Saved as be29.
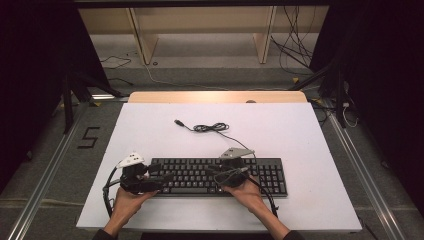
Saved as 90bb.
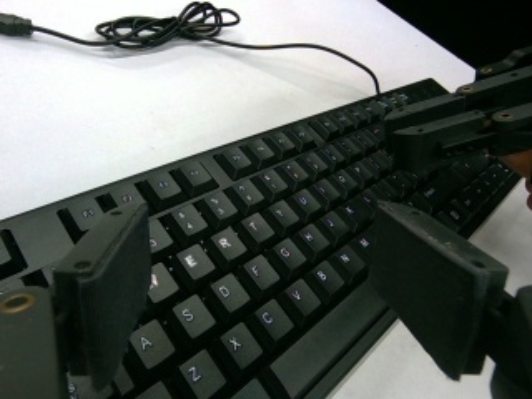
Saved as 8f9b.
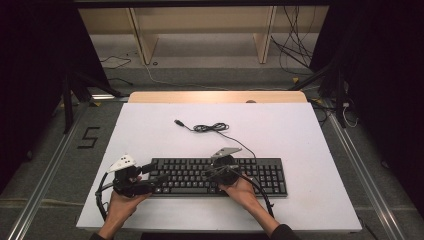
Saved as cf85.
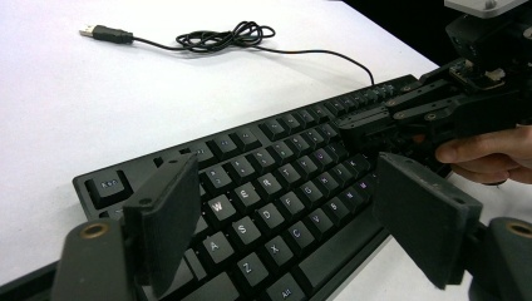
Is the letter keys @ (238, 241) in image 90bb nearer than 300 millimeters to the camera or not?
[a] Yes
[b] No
a
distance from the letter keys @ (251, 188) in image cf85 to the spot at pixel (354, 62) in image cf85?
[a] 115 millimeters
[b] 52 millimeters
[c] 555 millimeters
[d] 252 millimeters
d
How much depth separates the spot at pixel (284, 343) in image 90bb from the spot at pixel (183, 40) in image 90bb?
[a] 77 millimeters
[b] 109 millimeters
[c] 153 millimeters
c
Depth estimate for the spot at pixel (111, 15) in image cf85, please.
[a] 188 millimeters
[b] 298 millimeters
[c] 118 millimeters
b
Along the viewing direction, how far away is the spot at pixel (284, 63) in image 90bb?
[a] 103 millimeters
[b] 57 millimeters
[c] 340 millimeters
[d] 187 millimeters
c
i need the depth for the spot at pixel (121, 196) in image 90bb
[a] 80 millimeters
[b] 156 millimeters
b
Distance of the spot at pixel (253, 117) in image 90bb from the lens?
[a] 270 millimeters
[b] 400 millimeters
a
